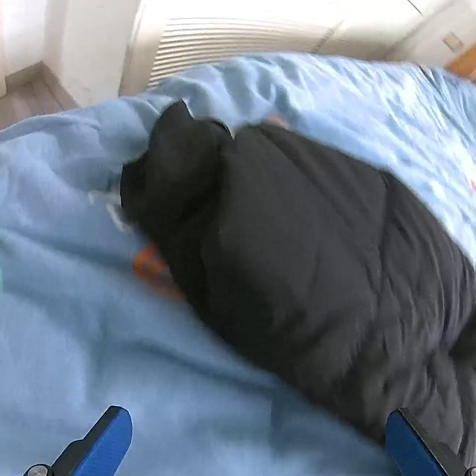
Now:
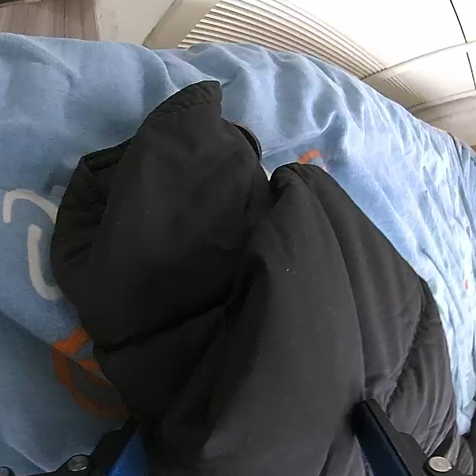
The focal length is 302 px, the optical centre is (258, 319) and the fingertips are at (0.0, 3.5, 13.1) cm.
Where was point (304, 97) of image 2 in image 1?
[248, 84]
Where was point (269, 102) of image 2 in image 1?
[225, 97]
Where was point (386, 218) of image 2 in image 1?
[353, 145]
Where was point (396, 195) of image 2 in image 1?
[360, 126]
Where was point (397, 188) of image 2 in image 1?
[360, 120]
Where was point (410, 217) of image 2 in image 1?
[382, 139]
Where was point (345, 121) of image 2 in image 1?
[284, 87]
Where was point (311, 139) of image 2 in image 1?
[266, 108]
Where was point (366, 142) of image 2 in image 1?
[314, 96]
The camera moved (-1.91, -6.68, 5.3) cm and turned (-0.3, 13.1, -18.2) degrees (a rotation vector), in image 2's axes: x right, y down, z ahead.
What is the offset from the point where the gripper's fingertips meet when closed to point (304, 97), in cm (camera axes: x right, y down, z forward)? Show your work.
In image 1: (248, 84)
Lens distortion: too large to triangulate
Estimated depth ≈ 15.7 cm
Right of the camera ≈ 3.0 cm
Down from the camera ≈ -14.6 cm
Offset = (right, down, depth) − fingertips = (3.0, -14.6, 15.7) − (0.0, 3.5, 13.1) = (3.0, -18.1, 2.6) cm
Is that point where the fingertips would close? no
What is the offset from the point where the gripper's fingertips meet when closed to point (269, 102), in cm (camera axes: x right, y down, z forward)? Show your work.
In image 1: (225, 97)
Lens distortion: too large to triangulate
Estimated depth ≈ 14.6 cm
Right of the camera ≈ 0.6 cm
Down from the camera ≈ -13.0 cm
Offset = (right, down, depth) − fingertips = (0.6, -13.0, 14.6) − (0.0, 3.5, 13.1) = (0.6, -16.5, 1.5) cm
Is that point where the fingertips would close? no
